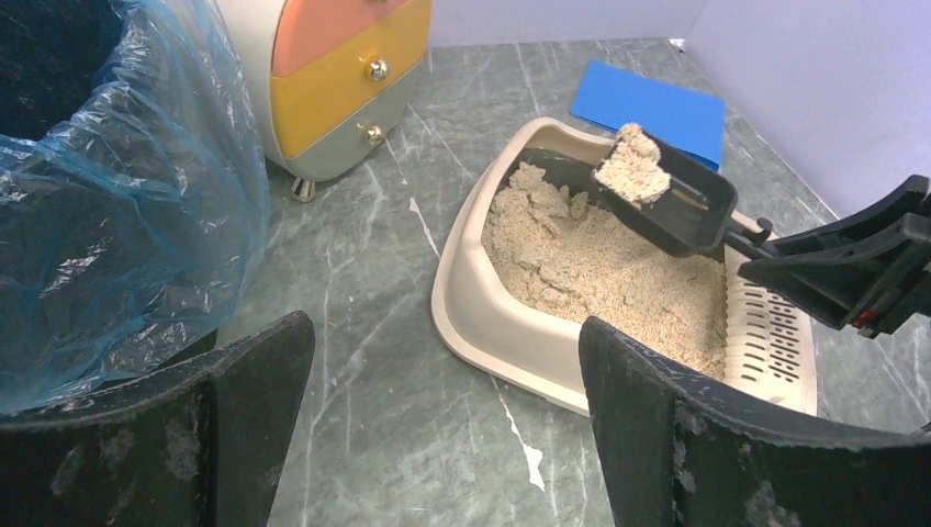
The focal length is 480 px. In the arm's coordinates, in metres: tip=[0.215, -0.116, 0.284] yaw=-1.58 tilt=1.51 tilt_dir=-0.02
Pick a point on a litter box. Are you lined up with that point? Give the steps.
Litter box: at (515, 340)
Where the gripper would land if it went straight down: (380, 487)
Offset right in the picture ≈ 0.092 m
Offset up in the picture ≈ 0.102 m
Picture right, in the arm's axes = (cos(yaw), sin(yaw)) = (cos(-1.58), sin(-1.58)) = (-0.009, -1.000)
Picture up, in the arm's axes = (-sin(yaw), cos(yaw)) = (1.000, -0.009)
Move = offset right · picture right + offset up · picture up = 0.092 · (-0.009, -1.000) + 0.102 · (1.000, -0.009) = (0.101, -0.093) m
Goal = tip + move = (0.215, -0.116) + (0.101, -0.093) = (0.316, -0.209) m
Length of the move = √(0.101² + (-0.093)²) = 0.137 m
Lined up (within 0.02 m)? 0.137 ≥ 0.02, so no
